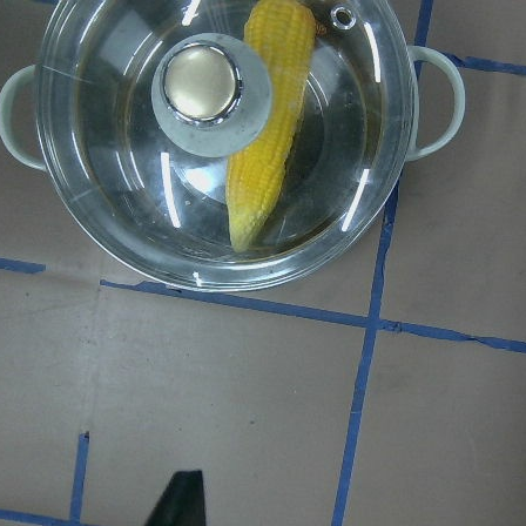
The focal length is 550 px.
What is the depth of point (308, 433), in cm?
50.4
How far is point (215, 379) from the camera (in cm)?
50.2
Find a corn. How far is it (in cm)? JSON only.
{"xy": [281, 26], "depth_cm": 37.7}
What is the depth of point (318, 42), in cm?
41.1
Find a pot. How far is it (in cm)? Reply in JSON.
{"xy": [155, 94], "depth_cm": 30.6}
